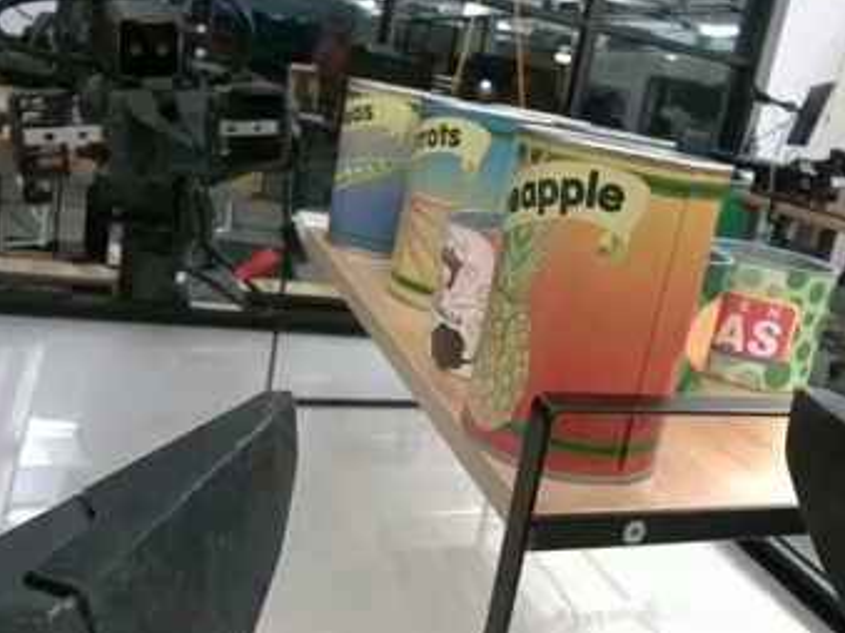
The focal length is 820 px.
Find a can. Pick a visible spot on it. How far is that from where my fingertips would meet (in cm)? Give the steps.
Where the fingertips would meet: pixel (573, 441), depth ≈ 10.9 cm
Can: pixel (454, 335), depth ≈ 34.0 cm
Ahead = object depth − fingertip depth = 34.0 − 10.9 = 23.1 cm
Right of the fingertips ≈ -2.7 cm
Down from the fingertips ≈ -0.5 cm
Straight-line distance = √(ahead² + right² + down²) = √(23.1² + (-2.7)² + (-0.5)²) = 23.3 cm
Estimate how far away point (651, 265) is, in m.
0.260
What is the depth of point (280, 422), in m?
0.097
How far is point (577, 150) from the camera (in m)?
0.255
